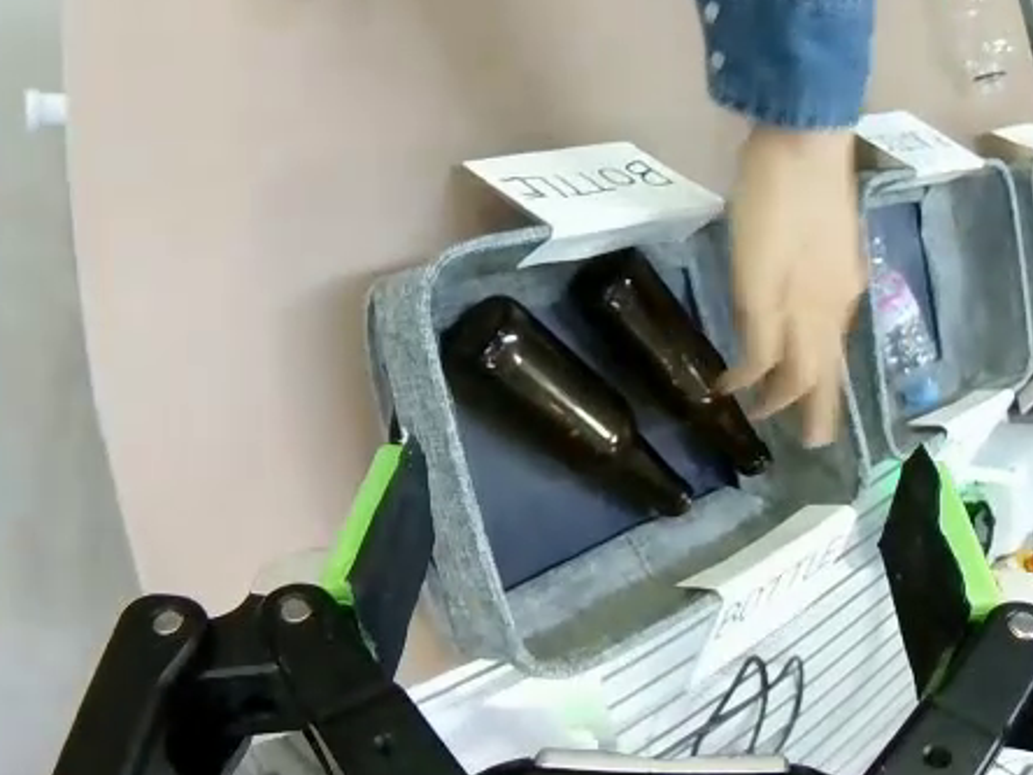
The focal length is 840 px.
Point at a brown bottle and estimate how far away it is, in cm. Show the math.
Pixel: (501, 354)
Edge pixels: (544, 445), (602, 378)
Size in pixels = sqrt((602 - 544)^2 + (445 - 378)^2) = 89 px
Real size ≈ 5.0 cm
Depth = focal length * real size / size in pixels = 840 * 5.0 / 89 = 47.2 cm
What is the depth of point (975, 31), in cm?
89.7
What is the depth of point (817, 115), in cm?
37.9
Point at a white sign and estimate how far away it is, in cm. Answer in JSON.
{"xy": [606, 196], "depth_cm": 47.0}
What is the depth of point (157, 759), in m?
0.07
